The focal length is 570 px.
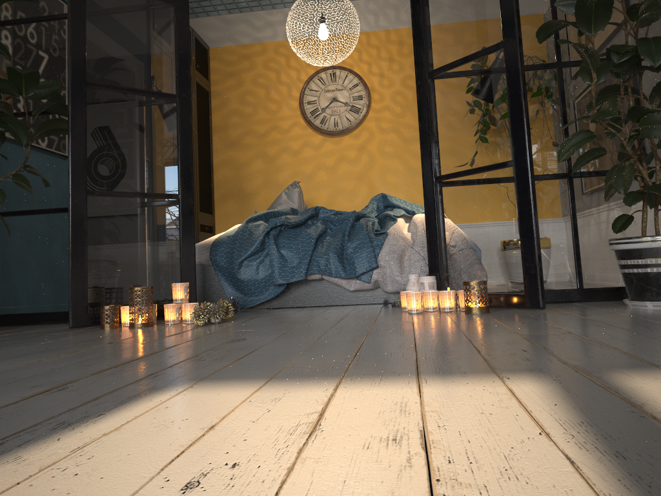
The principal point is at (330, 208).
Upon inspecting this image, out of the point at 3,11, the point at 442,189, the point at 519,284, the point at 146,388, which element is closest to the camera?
the point at 146,388

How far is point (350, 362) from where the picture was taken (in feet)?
4.56

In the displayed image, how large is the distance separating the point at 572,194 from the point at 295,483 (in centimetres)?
262

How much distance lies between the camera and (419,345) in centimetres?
161

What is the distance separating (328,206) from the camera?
18.9ft

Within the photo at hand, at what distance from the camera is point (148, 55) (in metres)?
3.09

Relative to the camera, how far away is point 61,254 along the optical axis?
3224mm

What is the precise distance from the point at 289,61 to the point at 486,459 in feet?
18.5

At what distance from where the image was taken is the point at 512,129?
2568 millimetres

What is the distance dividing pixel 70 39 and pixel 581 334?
2628mm

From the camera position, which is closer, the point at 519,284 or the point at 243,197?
the point at 519,284

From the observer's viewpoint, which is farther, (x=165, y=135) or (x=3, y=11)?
(x=3, y=11)

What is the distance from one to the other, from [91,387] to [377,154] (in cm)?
470

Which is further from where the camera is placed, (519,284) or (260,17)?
(260,17)

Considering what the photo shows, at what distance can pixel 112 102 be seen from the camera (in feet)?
9.64

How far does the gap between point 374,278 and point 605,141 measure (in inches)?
56.3

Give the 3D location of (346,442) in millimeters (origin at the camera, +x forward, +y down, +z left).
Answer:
(754, 308, -22)

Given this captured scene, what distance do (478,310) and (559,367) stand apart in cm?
129

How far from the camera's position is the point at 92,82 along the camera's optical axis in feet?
9.46

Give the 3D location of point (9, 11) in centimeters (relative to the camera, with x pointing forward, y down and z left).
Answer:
(342, -118, 192)

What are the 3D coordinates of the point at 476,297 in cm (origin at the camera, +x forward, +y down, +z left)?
(247, 38, -63)

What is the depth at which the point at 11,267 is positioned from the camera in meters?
3.26

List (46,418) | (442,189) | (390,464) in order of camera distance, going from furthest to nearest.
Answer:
(442,189) → (46,418) → (390,464)
